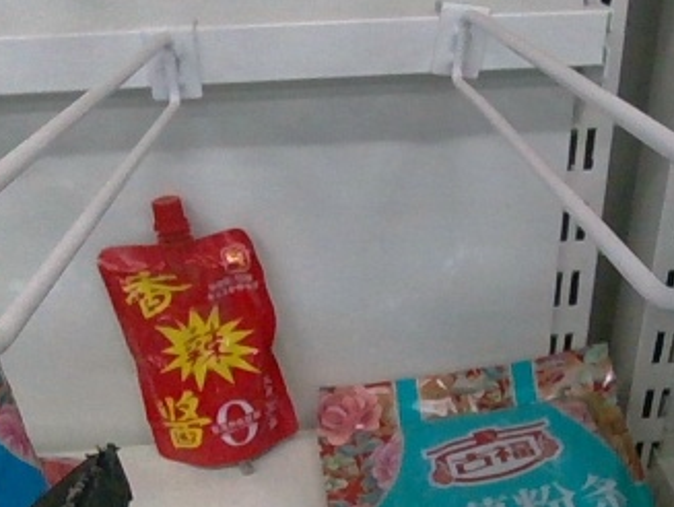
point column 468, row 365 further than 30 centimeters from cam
Yes.

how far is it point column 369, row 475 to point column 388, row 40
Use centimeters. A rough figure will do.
25 centimeters.

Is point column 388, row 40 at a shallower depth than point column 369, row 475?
Yes.

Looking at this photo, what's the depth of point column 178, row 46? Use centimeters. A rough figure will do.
41 centimeters.

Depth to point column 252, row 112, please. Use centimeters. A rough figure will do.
46 centimeters.

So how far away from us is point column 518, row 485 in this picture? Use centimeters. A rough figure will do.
44 centimeters.

